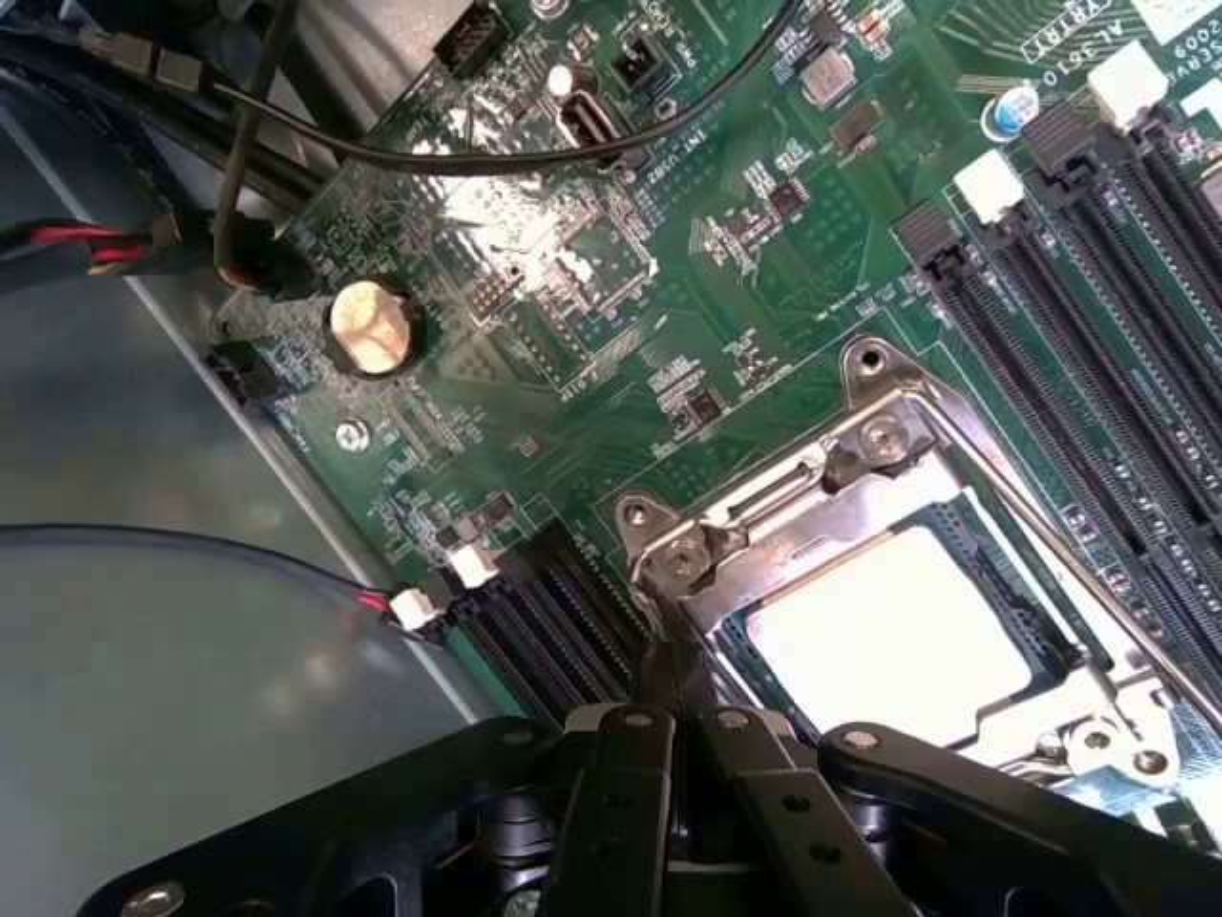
Q1. Quick one: is the flat square silver cpu @ x=894, y=635 under 3 centimetres wide? Reply YES or NO.
A1. NO

Q2. The flat square silver cpu @ x=894, y=635 and the green motherboard @ x=631, y=289: distance (cm)?
A2. 8.5 centimetres

Q3. Guess how far the green motherboard @ x=631, y=289 is from the lens. Use cm.
A3. 14.9 centimetres

Q4. Estimate how far from the lens the flat square silver cpu @ x=894, y=635 is. Use cm.
A4. 14.5 centimetres

